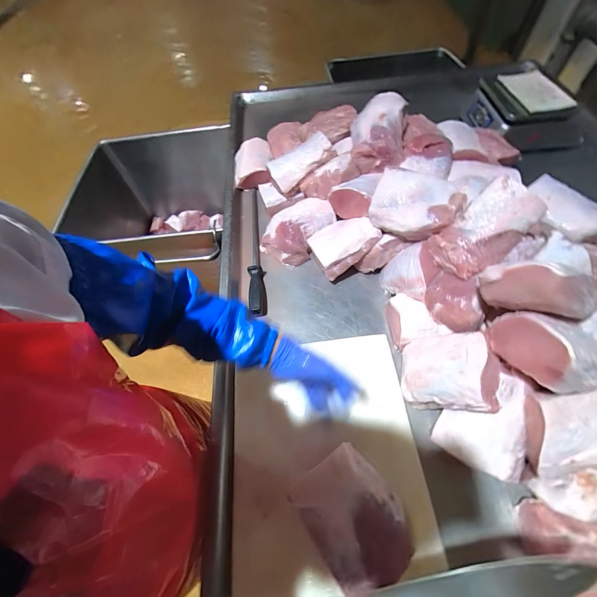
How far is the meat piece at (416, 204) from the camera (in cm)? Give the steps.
Edge pixels: (374, 190), (454, 220)
Real size ≈ 16.7 cm
Apparent size = √((454 - 374)² + (220 - 190)²) = 85 px
Focal length ≈ 290 px
Depth = focal length · real size / apparent size = 290 · 16.7 / 85 = 57.0 cm
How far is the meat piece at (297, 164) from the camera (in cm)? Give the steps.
Edge pixels: (273, 183), (332, 146)
Real size ≈ 16.9 cm
Apparent size = √((332 - 273)² + (183 - 146)²) = 70 px
Depth = focal length · real size / apparent size = 290 · 16.9 / 70 = 70.0 cm
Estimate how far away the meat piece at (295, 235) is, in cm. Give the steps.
Edge pixels: (327, 200), (281, 263)
Real size ≈ 19.0 cm
Apparent size = √((327 - 281)² + (263 - 200)²) = 78 px
Depth = focal length · real size / apparent size = 290 · 19.0 / 78 = 70.6 cm
